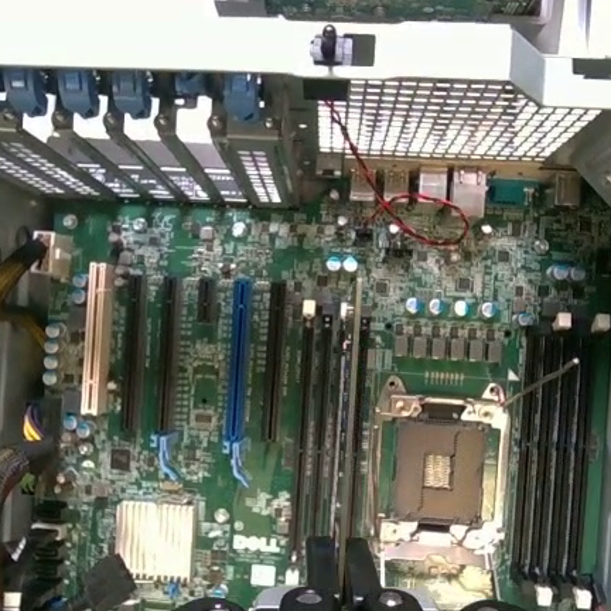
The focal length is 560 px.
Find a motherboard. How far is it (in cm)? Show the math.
Location: (270, 379)
Opposite edges: (61, 429), (604, 401)
Span in pixels = √((604 - 61)² + (429 - 401)²) = 544 px
True span ≈ 30.8 cm
Depth = focal length × true span / span in pixels = 560 × 30.8 / 544 = 31.7 cm
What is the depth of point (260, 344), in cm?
32.2
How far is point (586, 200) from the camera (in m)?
0.308
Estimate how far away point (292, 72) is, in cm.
16.9
